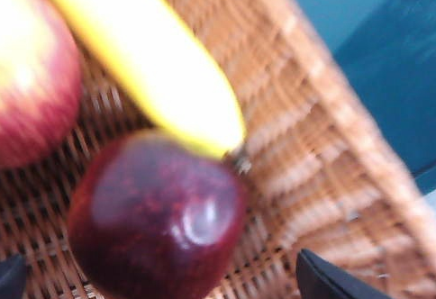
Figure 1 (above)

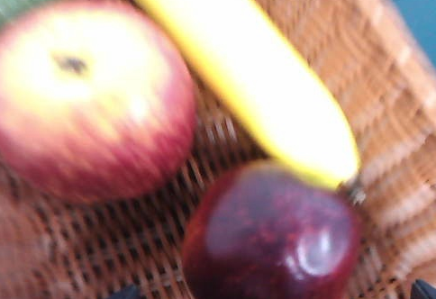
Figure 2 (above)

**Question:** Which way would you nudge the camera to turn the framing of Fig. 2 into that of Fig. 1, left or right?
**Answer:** right

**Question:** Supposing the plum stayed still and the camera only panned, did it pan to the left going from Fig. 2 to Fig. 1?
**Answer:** no

